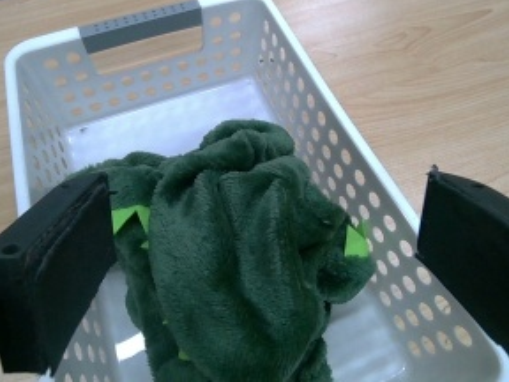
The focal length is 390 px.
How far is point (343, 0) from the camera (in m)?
0.371
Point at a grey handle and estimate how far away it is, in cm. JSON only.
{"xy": [147, 23], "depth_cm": 24.8}
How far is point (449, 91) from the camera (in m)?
0.314
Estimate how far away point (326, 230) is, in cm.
17.4
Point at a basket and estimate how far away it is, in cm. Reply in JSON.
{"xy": [89, 114], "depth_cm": 28.6}
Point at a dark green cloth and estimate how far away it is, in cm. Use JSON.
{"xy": [237, 267], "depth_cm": 15.0}
